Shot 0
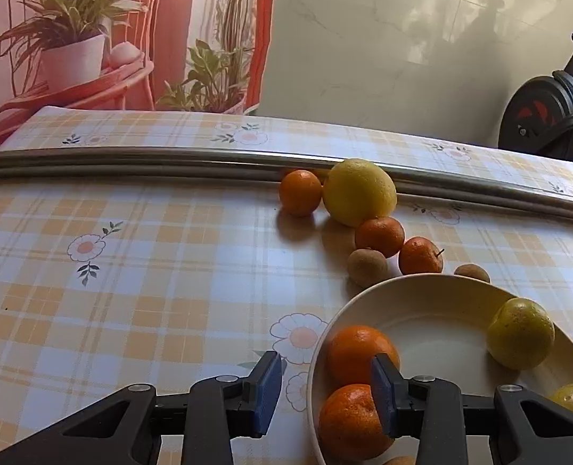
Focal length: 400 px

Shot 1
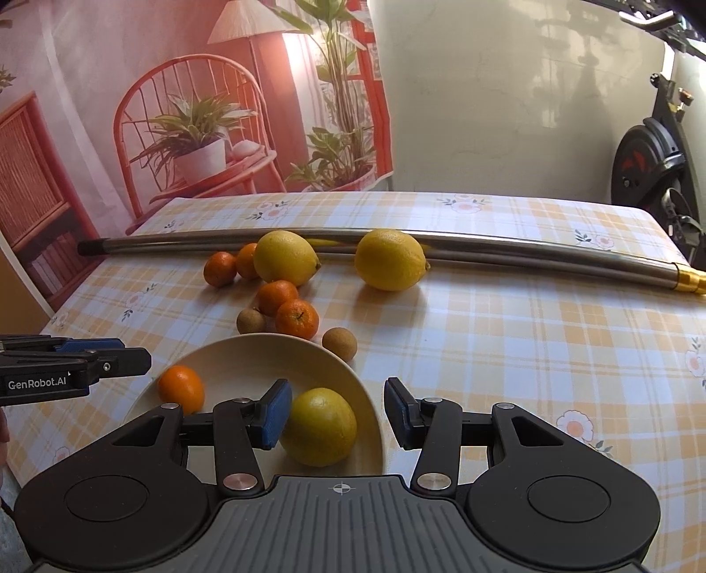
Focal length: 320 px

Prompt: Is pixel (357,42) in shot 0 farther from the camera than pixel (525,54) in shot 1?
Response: yep

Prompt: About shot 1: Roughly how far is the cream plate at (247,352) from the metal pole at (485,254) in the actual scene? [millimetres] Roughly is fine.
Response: 230 millimetres

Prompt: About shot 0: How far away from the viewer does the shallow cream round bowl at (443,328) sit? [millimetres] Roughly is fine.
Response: 247 millimetres

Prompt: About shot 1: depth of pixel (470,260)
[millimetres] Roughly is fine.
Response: 297 millimetres

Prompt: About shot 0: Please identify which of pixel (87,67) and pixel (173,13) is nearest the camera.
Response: pixel (87,67)

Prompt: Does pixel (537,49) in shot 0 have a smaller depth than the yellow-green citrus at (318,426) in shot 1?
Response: nope

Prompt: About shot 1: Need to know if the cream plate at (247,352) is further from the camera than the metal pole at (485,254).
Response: nope

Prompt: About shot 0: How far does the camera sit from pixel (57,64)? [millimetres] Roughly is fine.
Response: 561 millimetres

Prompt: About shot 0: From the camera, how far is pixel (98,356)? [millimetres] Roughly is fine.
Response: 210 millimetres

